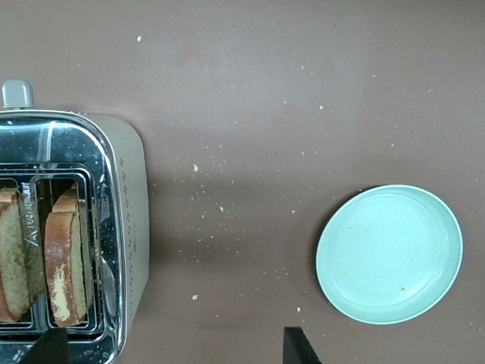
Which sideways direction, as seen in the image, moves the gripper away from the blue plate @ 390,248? left
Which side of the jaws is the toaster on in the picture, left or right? left
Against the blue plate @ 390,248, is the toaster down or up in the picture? up
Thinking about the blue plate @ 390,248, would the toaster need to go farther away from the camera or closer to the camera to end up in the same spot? farther
